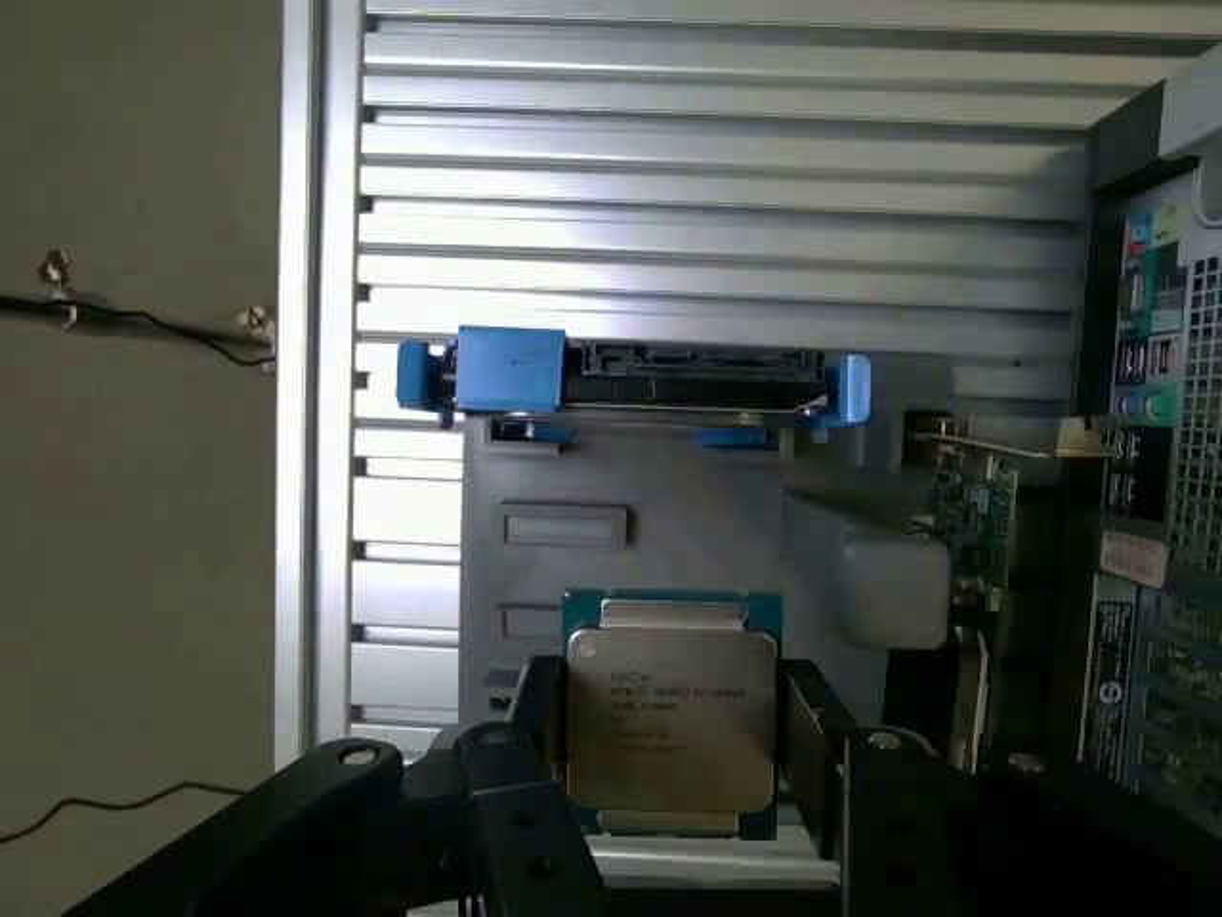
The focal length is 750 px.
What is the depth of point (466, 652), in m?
0.337
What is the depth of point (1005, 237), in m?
0.325
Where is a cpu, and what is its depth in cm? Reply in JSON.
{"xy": [669, 717], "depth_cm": 13.6}
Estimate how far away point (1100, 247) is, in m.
0.306
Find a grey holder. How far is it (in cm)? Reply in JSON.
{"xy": [631, 507], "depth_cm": 33.2}
